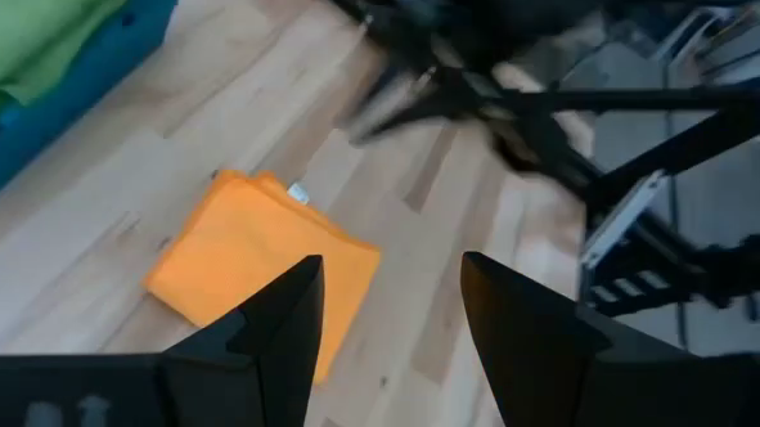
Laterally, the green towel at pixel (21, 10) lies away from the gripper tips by 10 inches to the left.
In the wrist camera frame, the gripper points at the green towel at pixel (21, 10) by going up.
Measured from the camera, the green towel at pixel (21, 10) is 12 inches away.
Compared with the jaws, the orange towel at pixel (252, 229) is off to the left.
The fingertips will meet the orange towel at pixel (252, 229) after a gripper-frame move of 4 inches to the left, 4 inches down and 9 inches forward.
